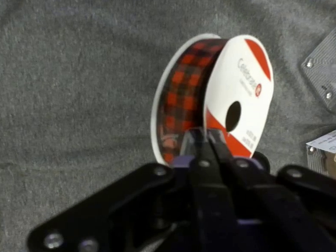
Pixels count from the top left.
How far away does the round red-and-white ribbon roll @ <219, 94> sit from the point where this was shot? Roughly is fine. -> Approximately 175 millimeters.
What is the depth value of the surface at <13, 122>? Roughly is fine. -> Approximately 262 millimeters.
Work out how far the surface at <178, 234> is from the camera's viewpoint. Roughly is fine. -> Approximately 93 millimeters.
